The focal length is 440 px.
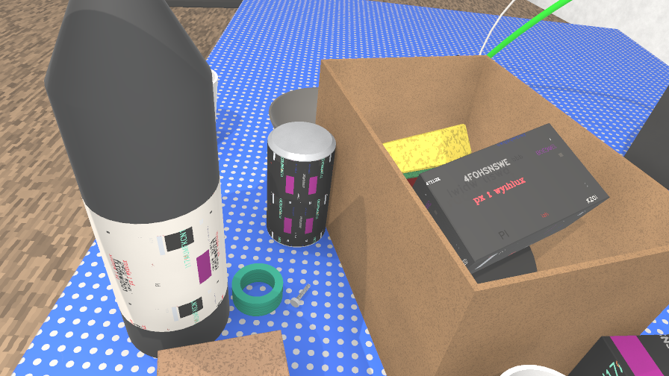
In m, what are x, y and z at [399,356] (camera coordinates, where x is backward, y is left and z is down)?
(-0.342, -0.051, 0.131)

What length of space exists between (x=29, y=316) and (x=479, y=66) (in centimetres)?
118.4

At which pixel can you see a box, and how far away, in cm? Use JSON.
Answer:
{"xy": [508, 195], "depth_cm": 33.2}

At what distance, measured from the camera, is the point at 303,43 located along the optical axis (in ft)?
3.046

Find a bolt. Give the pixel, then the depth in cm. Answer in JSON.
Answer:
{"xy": [296, 301], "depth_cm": 41.2}

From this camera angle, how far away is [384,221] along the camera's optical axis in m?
0.342

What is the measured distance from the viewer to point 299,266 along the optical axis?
45.6cm

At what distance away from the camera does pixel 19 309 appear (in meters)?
1.103

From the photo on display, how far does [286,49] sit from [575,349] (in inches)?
29.25

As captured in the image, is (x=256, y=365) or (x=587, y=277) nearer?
(x=587, y=277)

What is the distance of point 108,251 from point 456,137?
31.3 cm

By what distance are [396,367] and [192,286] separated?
0.171 m

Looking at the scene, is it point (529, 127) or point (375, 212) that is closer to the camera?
point (375, 212)

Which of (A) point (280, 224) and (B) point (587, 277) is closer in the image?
(B) point (587, 277)

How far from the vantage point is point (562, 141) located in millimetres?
362

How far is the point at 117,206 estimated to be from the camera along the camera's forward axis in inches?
10.19

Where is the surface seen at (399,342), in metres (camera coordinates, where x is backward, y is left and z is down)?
(-0.340, -0.050, 0.119)

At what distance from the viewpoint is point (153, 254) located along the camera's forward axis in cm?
28.6

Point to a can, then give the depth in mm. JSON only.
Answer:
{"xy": [299, 182], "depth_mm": 415}

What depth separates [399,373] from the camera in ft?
1.134
